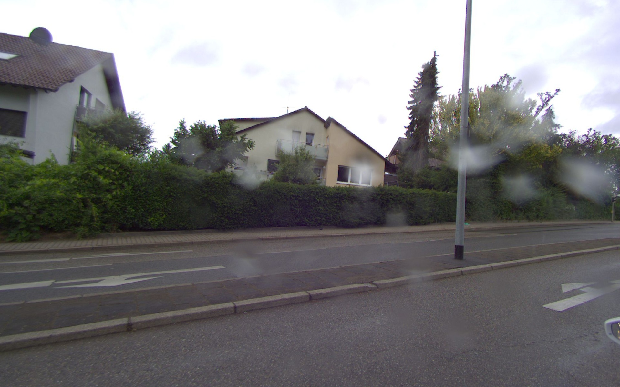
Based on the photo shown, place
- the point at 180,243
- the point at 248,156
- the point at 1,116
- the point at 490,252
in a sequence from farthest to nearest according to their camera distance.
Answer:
the point at 248,156 > the point at 1,116 > the point at 180,243 > the point at 490,252

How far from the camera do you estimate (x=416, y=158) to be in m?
30.6

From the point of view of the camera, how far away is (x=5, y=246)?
916cm

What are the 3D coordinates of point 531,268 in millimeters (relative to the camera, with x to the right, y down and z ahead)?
(5019, 1596, 7275)

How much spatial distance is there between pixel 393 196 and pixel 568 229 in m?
9.77

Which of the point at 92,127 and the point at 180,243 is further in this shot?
the point at 92,127

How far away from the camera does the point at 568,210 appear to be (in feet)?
106

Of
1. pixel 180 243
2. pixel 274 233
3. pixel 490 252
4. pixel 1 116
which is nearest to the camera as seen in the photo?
pixel 490 252

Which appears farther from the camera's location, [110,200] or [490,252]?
[110,200]

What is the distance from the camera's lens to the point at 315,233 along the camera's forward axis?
14221 mm

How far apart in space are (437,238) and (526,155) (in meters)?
18.1

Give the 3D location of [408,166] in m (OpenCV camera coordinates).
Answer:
(9.19, -2.74, 30.59)

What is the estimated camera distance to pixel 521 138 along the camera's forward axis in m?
23.9

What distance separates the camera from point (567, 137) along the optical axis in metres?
34.8

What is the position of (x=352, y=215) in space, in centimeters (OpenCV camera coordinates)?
(223, 104, 1757)

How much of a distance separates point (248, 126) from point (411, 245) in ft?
66.3

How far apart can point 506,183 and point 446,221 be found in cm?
858

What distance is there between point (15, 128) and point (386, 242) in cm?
2028

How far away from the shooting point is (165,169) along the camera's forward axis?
1275 centimetres

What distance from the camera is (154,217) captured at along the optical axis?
486 inches

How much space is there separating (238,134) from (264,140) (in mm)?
2291

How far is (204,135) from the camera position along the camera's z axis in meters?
23.2

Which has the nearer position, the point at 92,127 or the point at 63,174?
the point at 63,174
